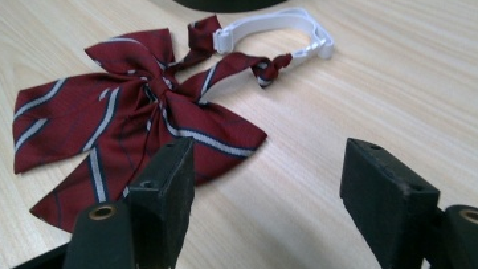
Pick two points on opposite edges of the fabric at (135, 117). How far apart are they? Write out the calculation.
Real size ~ 17.1 cm
Opposite edges: (14, 162), (289, 62)
Apparent size = sqrt((289 - 14)**2 + (162 - 62)**2) = 293 px
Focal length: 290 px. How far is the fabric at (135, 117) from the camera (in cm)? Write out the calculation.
Distance = focal length * real size / apparent size = 290 * 17.1 / 293 = 16.9 cm
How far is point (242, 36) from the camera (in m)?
0.202
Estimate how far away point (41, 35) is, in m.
0.233
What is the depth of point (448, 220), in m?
0.062
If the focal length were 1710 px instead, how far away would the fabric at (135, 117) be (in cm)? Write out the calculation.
Distance = focal length * real size / apparent size = 1710 * 17.1 / 293 = 99.8 cm
